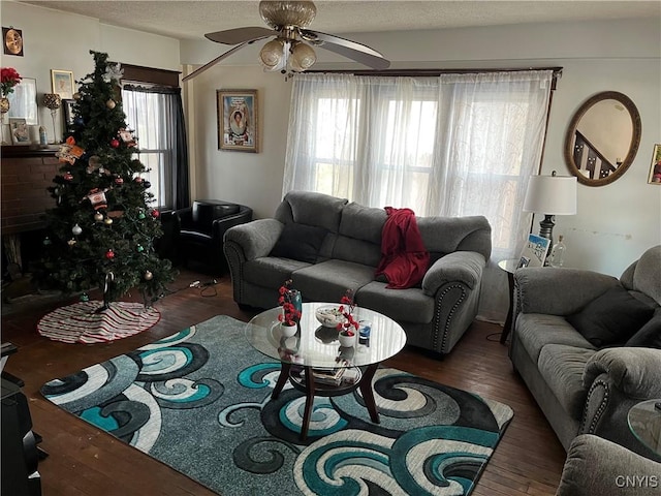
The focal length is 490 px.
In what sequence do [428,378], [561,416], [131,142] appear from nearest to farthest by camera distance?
[561,416] < [428,378] < [131,142]

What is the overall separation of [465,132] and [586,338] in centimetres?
209

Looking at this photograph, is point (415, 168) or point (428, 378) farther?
point (415, 168)

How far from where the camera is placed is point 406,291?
3.71 metres

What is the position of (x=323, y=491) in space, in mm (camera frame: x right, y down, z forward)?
(-31, 1135, 2293)

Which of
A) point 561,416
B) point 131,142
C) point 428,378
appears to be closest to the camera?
point 561,416

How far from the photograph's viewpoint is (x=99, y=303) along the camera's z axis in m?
4.40

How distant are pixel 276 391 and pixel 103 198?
2115 mm

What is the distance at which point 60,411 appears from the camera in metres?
2.82

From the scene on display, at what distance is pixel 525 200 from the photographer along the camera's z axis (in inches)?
146

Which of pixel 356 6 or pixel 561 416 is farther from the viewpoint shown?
pixel 356 6

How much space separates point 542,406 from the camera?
2.91 metres

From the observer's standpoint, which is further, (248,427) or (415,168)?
(415,168)

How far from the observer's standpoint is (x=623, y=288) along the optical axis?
3162 millimetres

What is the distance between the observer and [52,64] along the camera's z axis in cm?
430

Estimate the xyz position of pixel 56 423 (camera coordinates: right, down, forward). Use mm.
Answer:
(-1514, 967, 2713)

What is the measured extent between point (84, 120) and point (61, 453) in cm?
252

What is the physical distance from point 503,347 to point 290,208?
2323 mm

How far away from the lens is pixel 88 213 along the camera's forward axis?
151 inches

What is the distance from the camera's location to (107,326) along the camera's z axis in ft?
13.0

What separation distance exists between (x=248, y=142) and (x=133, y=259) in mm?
2106

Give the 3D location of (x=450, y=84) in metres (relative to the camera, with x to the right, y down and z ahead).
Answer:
(1.05, -1.43, 4.28)

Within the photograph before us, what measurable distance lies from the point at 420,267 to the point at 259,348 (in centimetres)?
175
